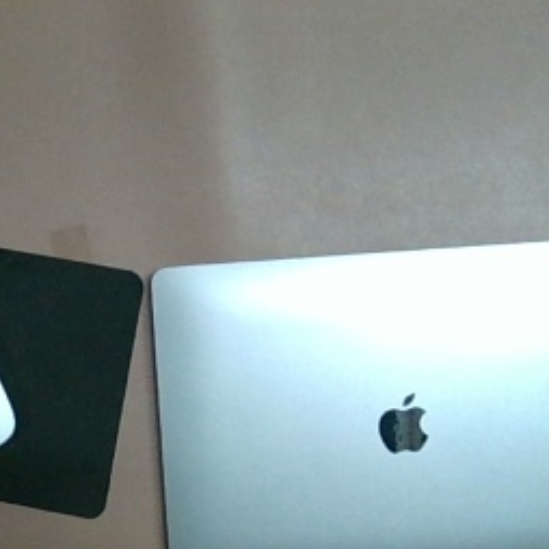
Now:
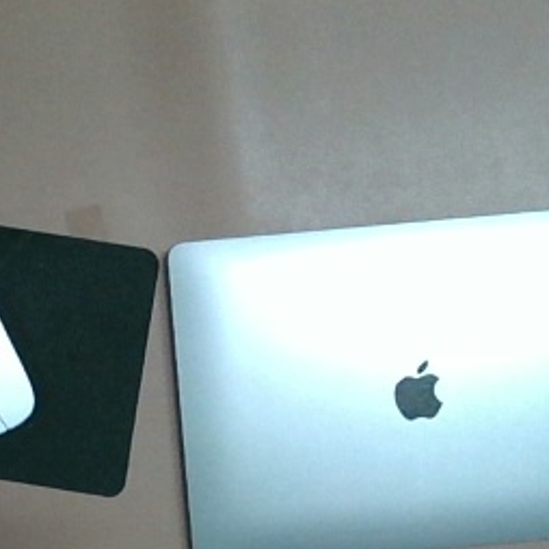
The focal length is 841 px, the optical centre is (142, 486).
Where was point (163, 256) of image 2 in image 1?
[147, 279]
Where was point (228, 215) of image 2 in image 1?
[214, 238]
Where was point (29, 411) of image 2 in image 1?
[9, 433]
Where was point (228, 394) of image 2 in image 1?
[210, 421]
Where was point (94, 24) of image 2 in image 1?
[81, 40]
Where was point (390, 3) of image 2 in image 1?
[388, 21]
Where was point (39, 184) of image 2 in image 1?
[24, 204]
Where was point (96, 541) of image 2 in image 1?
out of view
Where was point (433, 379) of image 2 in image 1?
[419, 412]
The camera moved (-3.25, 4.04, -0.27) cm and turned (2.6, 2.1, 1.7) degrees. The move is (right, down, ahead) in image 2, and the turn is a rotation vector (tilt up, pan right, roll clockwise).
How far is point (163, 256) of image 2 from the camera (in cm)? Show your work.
Match in image 1: (147, 279)
Lens distortion: small
Without the rotation = (147, 279) rotated by (-2.6, -2.1, -1.7) degrees = (111, 319)
Disparity in y = 319 - 256 = 63 px
Pixels from centre = 319 - 486 = -167 px
Depth = (focal length * move down - pixels from centre * move ahead) / disparity = (841 * 4.04 - (-167) * (-0.27)) / 63 = (3397.64 - 45.09) / 63 = 3352.55 / 63 = 53.2 cm
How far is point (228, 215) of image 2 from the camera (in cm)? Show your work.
Match in image 1: (214, 238)
Lens distortion: small
Without the rotation = (214, 238) rotated by (-2.6, -2.1, -1.7) degrees = (176, 278)
Disparity in y = 278 - 215 = 63 px
Pixels from centre = 278 - 486 = -208 px
Depth = (focal length * move down - pixels from centre * move ahead) / disparity = (841 * 4.04 - (-208) * (-0.27)) / 63 = (3397.64 - 56.16) / 63 = 3341.48 / 63 = 53.0 cm
